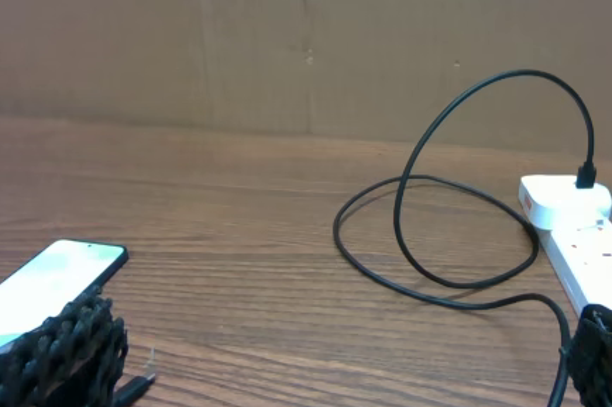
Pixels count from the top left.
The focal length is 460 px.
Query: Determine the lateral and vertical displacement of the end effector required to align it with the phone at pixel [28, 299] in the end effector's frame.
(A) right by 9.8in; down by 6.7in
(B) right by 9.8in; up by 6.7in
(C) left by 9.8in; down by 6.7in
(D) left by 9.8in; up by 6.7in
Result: C
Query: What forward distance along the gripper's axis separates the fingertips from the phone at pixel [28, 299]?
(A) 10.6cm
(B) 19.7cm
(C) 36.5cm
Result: B
